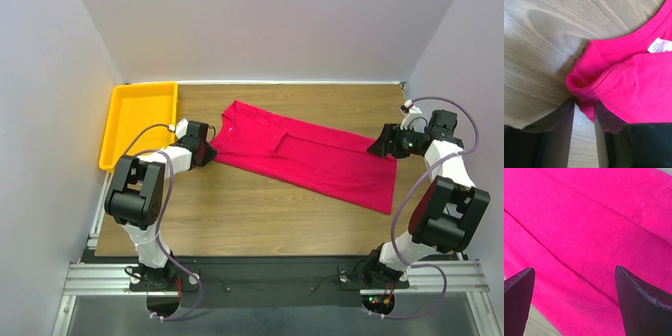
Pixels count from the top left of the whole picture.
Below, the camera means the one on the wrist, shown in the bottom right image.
**Question:** Now determine: the spot at pixel 562,218 or the spot at pixel 669,181, which is farther from the camera?
**Answer:** The spot at pixel 562,218 is the farther one.

**Question:** Now determine: the spot at pixel 629,222 or the spot at pixel 531,293, which is farther from the camera?
**Answer:** The spot at pixel 629,222 is the farther one.

**Question:** Now determine: the spot at pixel 555,286 or the spot at pixel 616,243, which is farther from the camera?
**Answer:** The spot at pixel 555,286 is the farther one.

**Question:** What depth would a depth sensor at the camera report for the flat shirt at 584,205? A rough figure will do.
**Answer:** It's roughly 26 cm from the lens.

